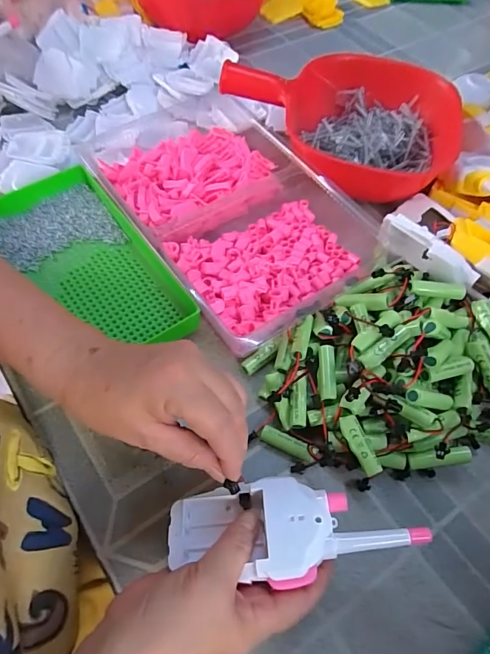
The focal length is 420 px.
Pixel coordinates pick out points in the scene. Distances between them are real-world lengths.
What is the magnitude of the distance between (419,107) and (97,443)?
1.883ft

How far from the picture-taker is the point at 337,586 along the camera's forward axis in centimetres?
31.4

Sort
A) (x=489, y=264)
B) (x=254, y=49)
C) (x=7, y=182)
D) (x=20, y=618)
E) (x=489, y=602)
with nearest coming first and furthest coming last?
(x=20, y=618), (x=489, y=602), (x=489, y=264), (x=7, y=182), (x=254, y=49)

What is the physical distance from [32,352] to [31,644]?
188 mm

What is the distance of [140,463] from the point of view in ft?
1.163

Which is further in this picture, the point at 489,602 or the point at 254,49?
the point at 254,49

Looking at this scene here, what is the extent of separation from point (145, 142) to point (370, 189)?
29.7 centimetres

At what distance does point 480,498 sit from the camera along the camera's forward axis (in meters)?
0.353

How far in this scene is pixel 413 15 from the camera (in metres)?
0.802

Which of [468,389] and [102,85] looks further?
[102,85]

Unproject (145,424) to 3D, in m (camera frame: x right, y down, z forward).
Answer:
(-0.061, 0.060, 0.251)

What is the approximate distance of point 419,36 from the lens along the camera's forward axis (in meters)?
0.750

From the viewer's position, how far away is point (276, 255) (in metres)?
0.462

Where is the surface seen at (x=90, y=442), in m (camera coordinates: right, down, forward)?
(-0.136, 0.102, 0.361)

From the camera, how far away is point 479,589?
313 millimetres

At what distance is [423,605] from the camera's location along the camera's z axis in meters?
0.308

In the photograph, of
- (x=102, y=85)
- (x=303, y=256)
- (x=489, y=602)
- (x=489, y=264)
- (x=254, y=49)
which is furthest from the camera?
(x=254, y=49)

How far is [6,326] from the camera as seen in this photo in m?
0.279

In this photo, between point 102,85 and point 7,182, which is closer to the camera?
point 7,182

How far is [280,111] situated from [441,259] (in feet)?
1.046

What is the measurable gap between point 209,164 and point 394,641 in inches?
19.94

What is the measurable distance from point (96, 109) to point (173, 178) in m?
0.180

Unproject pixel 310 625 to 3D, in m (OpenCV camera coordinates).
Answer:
(0.050, 0.226, 0.300)
